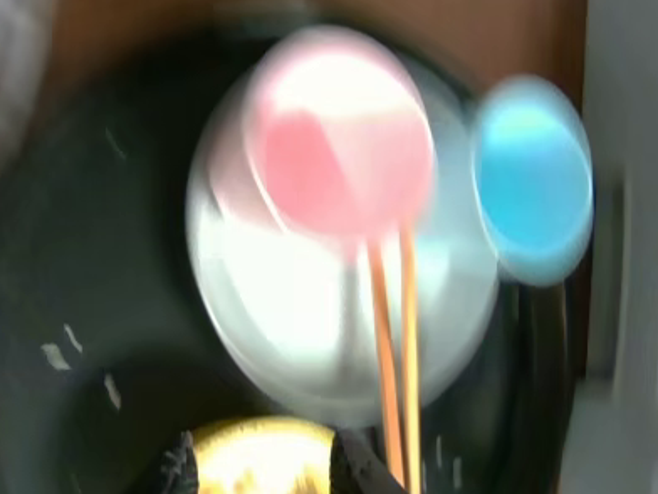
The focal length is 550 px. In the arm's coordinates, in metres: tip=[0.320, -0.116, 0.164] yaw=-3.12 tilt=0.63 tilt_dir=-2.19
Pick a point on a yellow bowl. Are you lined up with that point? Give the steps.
Yellow bowl: at (259, 478)
Where the gripper would land if lowered straight down: (115, 351)
Error right in the picture ~ 0.065 m
Error up in the picture ~ -0.060 m
Picture right, in the arm's axes = (cos(yaw), sin(yaw)) = (cos(-3.12), sin(-3.12)) = (-1.000, -0.022)
Picture up, in the arm's axes = (-sin(yaw), cos(yaw)) = (0.022, -1.000)
Move = error right * picture right + error up * picture up = 0.065 * (-1.000, -0.022) + (-0.060) * (0.022, -1.000) = (-0.066, 0.059) m
New position = tip + move = (0.320, -0.116) + (-0.066, 0.059) = (0.254, -0.057) m
Distance to move = sqrt((-0.066)**2 + 0.059**2) = 0.089 m
Lined up (within 0.02 m)? 0.089 >= 0.02, so no
